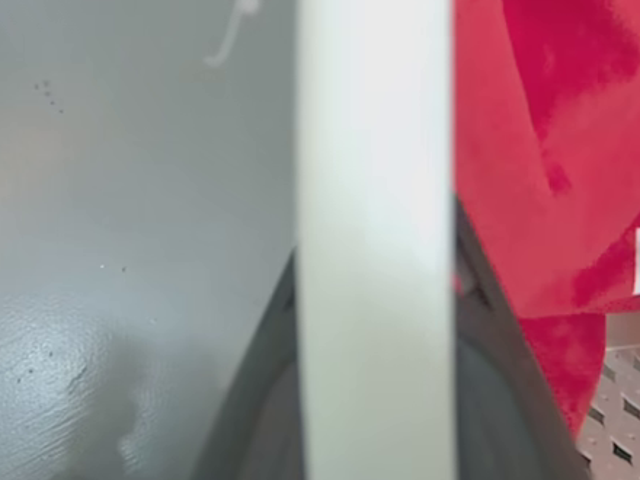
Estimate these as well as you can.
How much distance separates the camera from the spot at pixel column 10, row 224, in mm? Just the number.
366

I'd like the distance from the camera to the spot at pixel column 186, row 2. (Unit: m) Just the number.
0.357

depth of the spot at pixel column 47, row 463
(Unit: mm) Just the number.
416

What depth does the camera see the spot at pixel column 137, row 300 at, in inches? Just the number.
15.6

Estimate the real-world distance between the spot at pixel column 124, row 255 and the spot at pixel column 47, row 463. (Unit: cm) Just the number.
12.8

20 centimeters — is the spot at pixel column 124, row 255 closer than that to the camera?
No

